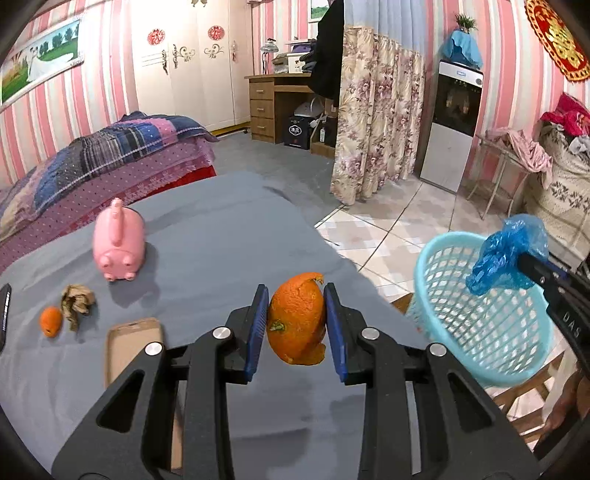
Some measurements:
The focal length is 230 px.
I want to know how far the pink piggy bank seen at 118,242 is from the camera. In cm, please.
19.8 cm
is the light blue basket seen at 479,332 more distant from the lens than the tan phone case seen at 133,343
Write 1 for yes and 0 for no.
1
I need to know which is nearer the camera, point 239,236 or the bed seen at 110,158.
point 239,236
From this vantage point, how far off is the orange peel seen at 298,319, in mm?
100 mm
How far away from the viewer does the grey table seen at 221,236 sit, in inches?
11.5 in
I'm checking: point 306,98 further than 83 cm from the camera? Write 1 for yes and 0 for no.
1
